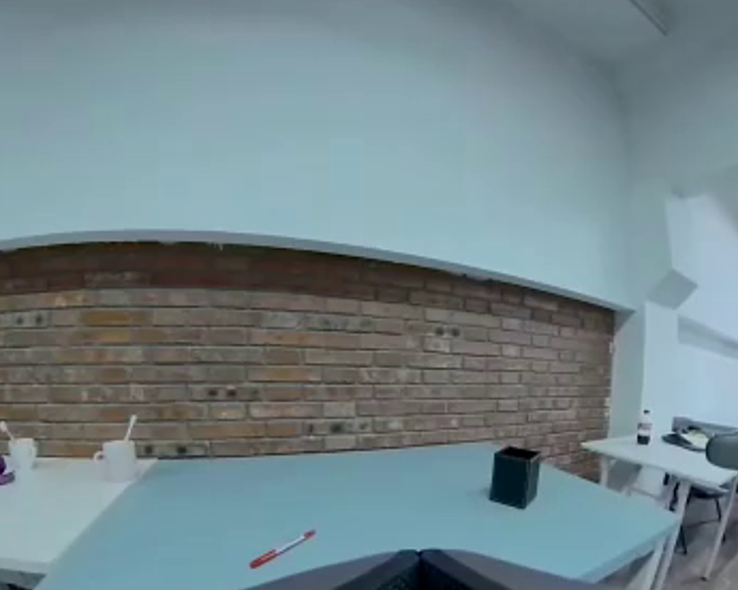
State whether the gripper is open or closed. The gripper looks closed, with its two dark fingertips meeting at the bottom of the photo.
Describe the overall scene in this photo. A pale table stands in front of an exposed brick wall with a plain, light-coloured wall above it, and a red and white pen and a dark square holder rest on the table. To the left is a white surface with two white mugs, each with something sticking out of it, and to the right is another white table with a bottle on it and a chair beside it. Part of the dark gripper shows at the bottom edge.
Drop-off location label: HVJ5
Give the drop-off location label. HVJ5
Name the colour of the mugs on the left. The mugs are white.
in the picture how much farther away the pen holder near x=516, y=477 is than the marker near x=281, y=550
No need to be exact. 16 cm
